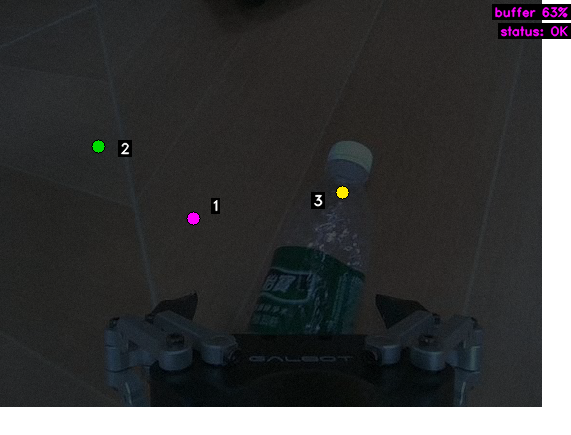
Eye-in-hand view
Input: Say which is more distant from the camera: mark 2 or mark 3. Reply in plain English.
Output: When mark 2 and mark 3 are compared by camera distance, the farther is mark 2.
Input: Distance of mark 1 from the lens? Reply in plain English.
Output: The camera's distance to mark 1 comes out to 324 mm.
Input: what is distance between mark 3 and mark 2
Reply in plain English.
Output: As the crow flies, mark 3 to mark 2 is 278 mm.
